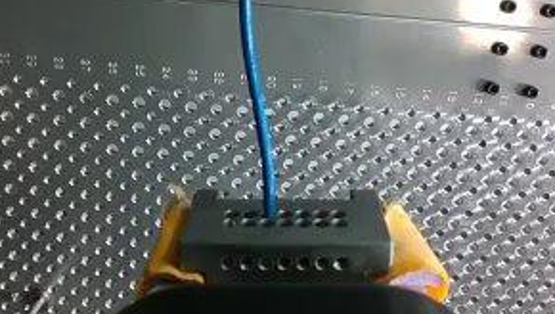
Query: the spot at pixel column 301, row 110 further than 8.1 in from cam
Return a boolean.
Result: True
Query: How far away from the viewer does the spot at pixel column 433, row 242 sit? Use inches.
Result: 19.0
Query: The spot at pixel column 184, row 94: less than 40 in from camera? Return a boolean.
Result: True
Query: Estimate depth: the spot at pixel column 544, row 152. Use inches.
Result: 18.0
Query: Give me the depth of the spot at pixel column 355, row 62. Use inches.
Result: 17.0
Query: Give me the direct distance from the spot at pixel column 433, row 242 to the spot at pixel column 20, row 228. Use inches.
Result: 13.4
